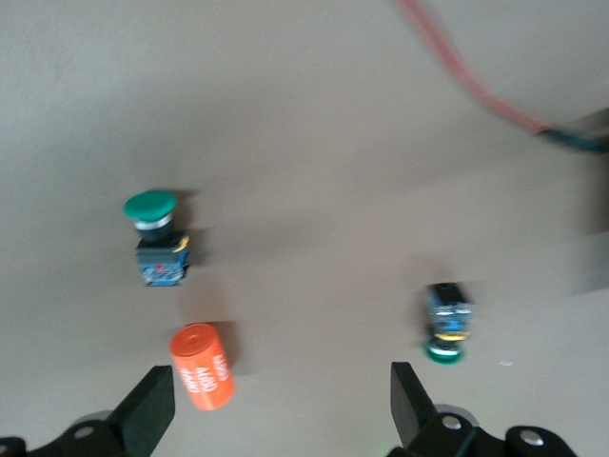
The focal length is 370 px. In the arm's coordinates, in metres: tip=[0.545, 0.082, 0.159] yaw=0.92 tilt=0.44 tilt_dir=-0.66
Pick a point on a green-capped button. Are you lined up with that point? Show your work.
Green-capped button: pixel (152, 244)
Spot straight below the gripper: (294, 203)
Error right in the image ≈ -0.117 m
Error up in the image ≈ -0.021 m
Image right, in the arm's axes = (cos(yaw), sin(yaw)) = (cos(0.92), sin(0.92)) = (0.606, 0.796)
Image up, in the arm's axes = (-sin(yaw), cos(yaw)) = (-0.796, 0.606)
Move = error right × image right + error up × image up = -0.117 × (0.606, 0.796) + (-0.021) × (-0.796, 0.606) = (-0.054, -0.106) m
Goal = tip + move = (0.545, 0.082) + (-0.054, -0.106) = (0.491, -0.024) m
Length of the move = √((-0.054)² + (-0.106)²) = 0.119 m
Lined up (within 0.02 m)? 0.119 ≥ 0.02, so no
